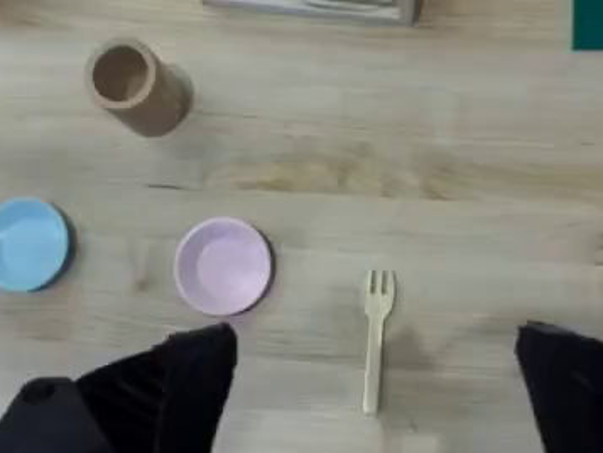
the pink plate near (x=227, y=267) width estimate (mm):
80
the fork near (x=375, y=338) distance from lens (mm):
488
